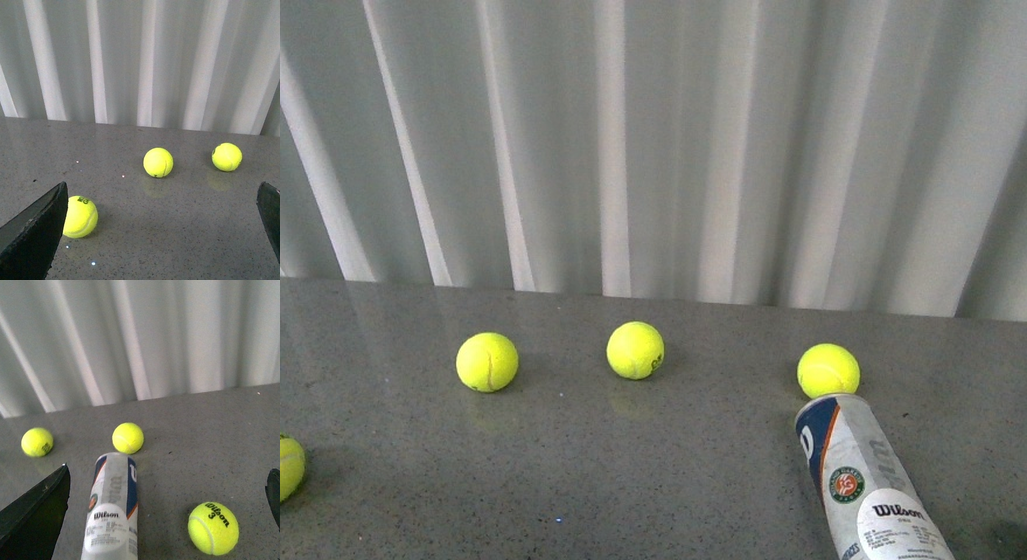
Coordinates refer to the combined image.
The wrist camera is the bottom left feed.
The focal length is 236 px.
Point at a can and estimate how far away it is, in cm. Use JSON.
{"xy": [113, 507], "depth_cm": 33.0}
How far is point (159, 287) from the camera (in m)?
0.52
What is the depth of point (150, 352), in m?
0.60
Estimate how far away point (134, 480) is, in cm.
39.7
